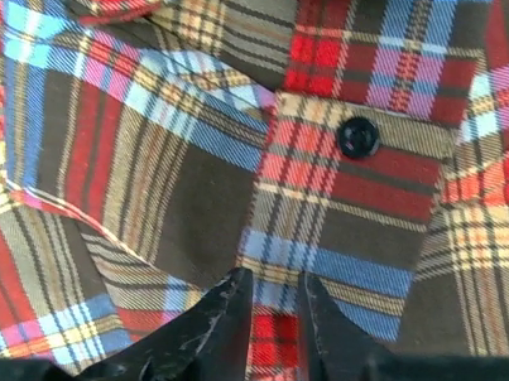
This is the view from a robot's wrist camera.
Does the dark button surpass 1 in in width? Return a boolean.
Answer:
False
Next, the distance between the dark button seen at (x=358, y=136) and the shirt seen at (x=115, y=173). [inches] Number only.
Answer:
3.0
What's the camera's distance to the dark button in inches? Number only.
Answer:
5.7
